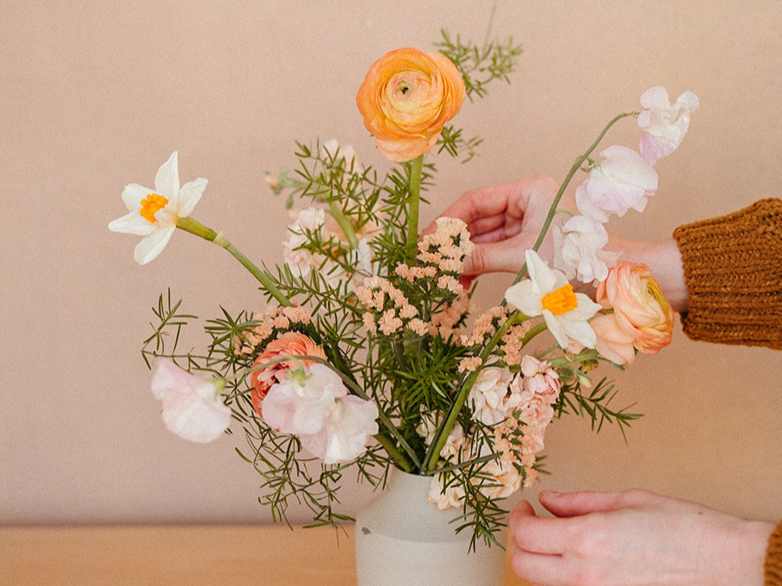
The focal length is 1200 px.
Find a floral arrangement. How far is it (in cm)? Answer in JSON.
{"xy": [411, 305], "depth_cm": 69.5}
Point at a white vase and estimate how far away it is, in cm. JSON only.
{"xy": [424, 582], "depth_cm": 76.3}
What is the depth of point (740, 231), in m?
0.829
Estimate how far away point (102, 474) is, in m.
1.040
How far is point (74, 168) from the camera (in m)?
0.975
